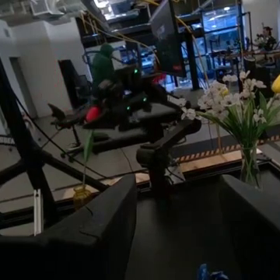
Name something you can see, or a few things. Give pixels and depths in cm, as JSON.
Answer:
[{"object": "red bloom", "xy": [93, 113], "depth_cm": 68.9}, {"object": "amber vase", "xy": [83, 194], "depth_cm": 71.6}]

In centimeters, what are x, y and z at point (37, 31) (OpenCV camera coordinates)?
(-213.8, -226.1, 534.2)

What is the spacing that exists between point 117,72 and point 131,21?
530.5 centimetres

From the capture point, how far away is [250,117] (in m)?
0.598

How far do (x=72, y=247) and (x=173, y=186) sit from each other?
2.571 ft

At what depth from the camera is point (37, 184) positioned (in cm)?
78.6

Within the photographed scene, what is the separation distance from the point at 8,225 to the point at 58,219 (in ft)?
0.543

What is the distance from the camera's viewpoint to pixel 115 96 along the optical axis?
682 millimetres

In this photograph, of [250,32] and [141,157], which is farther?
[250,32]

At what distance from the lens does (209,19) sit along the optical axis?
5149mm

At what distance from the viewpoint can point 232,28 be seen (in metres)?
5.080

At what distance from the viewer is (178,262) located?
52.3 cm

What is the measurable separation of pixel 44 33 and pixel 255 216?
6.089m

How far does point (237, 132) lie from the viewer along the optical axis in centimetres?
62.5

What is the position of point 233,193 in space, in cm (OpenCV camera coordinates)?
(3.3, 1.9, 8.6)

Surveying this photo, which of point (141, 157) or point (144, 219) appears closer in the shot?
point (144, 219)

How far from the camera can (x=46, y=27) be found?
5.332 meters

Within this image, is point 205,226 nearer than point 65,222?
No
